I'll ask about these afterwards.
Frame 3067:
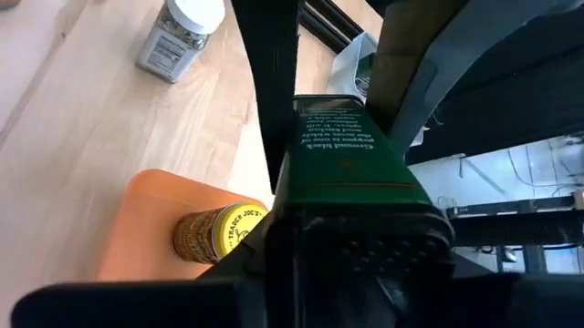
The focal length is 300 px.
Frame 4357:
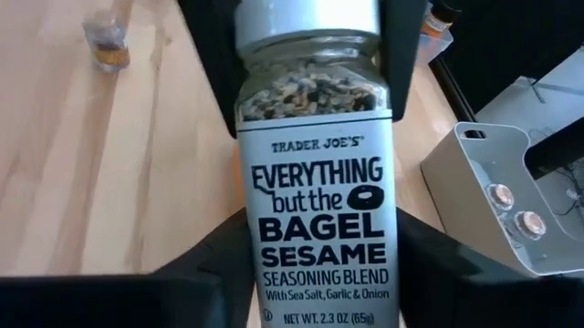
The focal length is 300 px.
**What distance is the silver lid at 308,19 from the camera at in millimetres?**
71 mm.

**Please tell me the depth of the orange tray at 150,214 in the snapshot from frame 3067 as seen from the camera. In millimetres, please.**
280 mm.

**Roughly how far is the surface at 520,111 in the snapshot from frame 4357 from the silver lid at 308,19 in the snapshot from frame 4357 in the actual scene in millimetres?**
2859 mm.

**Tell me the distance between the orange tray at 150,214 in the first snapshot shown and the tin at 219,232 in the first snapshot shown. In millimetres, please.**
111 mm.

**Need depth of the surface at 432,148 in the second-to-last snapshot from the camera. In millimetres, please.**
1829 mm.

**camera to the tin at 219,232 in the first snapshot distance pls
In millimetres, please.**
209 mm.

